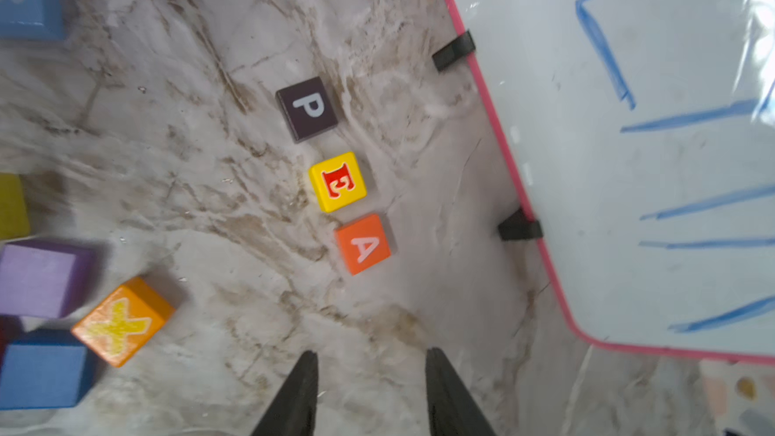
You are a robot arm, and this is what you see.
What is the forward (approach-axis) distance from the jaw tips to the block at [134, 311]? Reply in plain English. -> 45 mm more.
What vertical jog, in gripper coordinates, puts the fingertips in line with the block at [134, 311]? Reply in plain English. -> It's 26 mm down.
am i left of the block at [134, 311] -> No.
